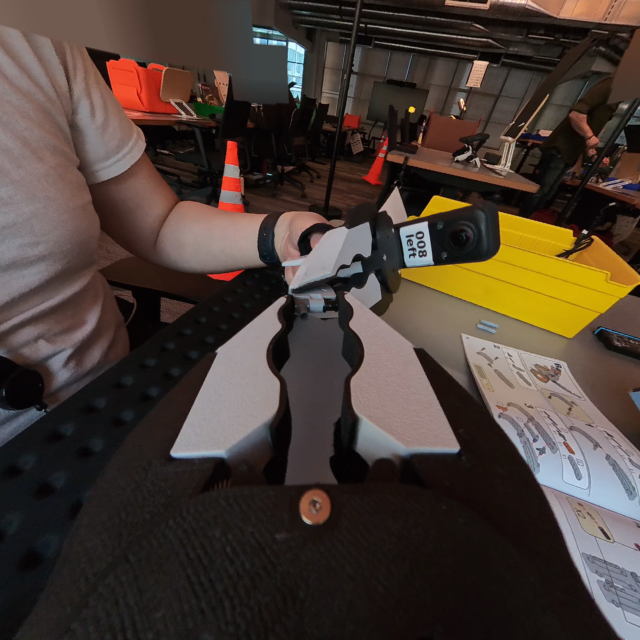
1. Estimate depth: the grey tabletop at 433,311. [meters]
0.39 metres
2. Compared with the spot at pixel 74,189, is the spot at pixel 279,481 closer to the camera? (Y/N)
Y
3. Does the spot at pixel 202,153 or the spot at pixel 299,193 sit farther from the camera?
the spot at pixel 299,193
